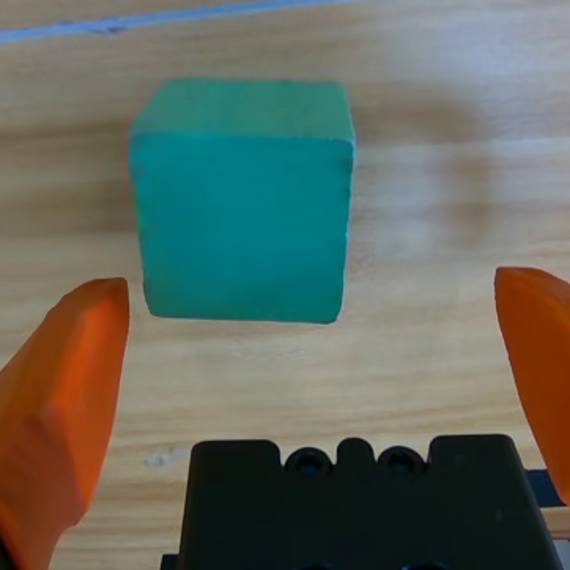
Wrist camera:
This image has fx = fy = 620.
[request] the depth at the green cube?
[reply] 11.5cm.
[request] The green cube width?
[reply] 4.0cm.
